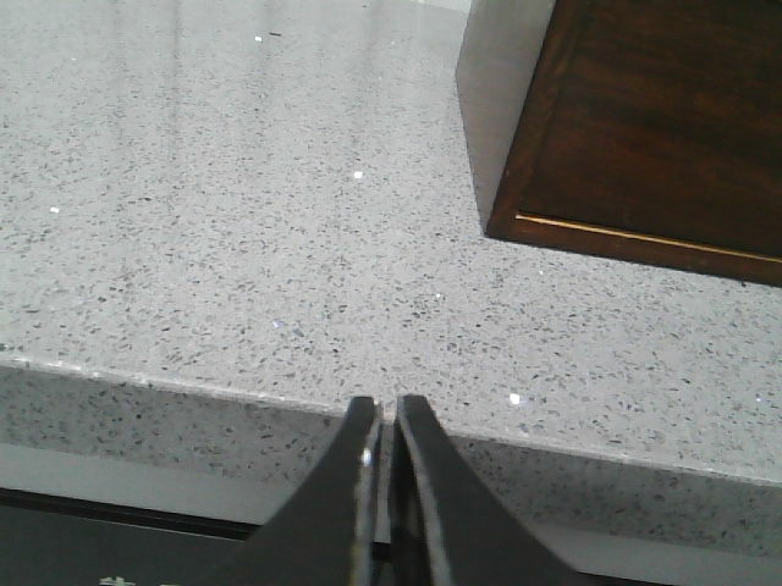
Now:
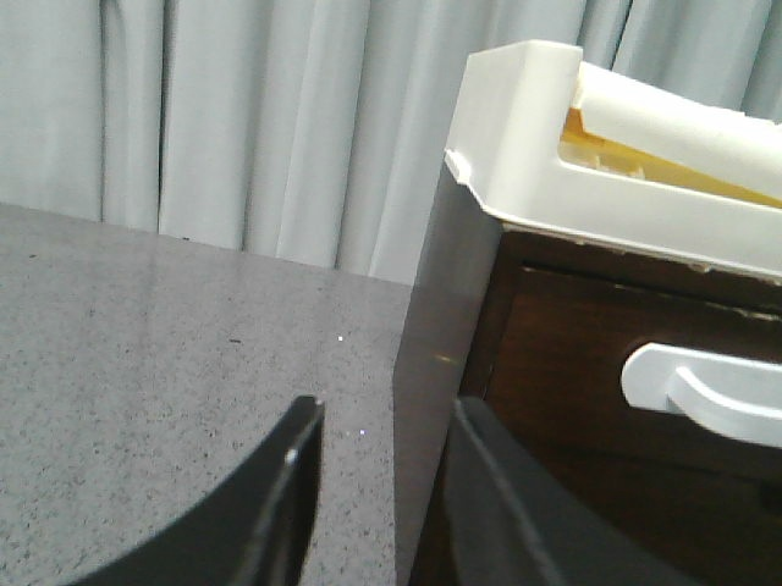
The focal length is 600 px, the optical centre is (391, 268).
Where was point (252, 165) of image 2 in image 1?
out of view
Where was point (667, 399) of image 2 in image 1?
out of view
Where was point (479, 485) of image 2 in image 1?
on the gripper
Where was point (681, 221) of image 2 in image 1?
out of view
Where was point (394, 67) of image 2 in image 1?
out of view
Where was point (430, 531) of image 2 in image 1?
[529, 122]
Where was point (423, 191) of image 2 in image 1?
out of view
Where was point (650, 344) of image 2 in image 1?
out of view
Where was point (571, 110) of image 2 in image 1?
out of view
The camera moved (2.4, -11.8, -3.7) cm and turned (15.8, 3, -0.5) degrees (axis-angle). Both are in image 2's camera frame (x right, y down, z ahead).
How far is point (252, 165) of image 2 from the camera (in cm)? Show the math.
In image 1: out of view, so can't triangulate
Estimated depth ~ 77.4 cm
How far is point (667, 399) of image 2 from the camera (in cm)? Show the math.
In image 1: out of view, so can't triangulate
Estimated depth ~ 26.7 cm
